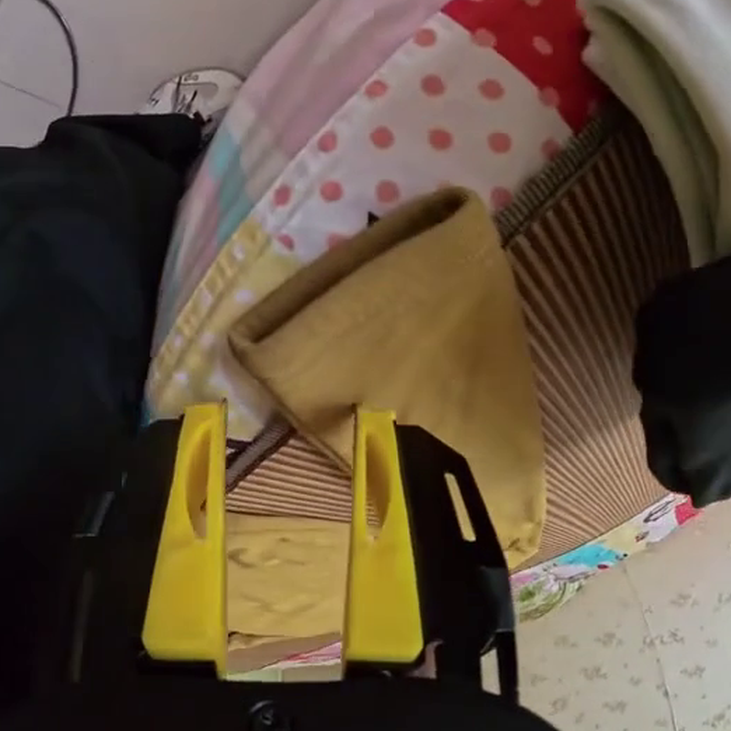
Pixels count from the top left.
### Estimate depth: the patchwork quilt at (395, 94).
Close to 16.3 cm.

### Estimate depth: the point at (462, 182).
Close to 17.6 cm.

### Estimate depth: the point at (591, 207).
Close to 17.1 cm.

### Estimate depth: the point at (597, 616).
Close to 123.2 cm.

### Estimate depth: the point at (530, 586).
Close to 112.4 cm.

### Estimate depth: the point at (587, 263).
Close to 19.6 cm.

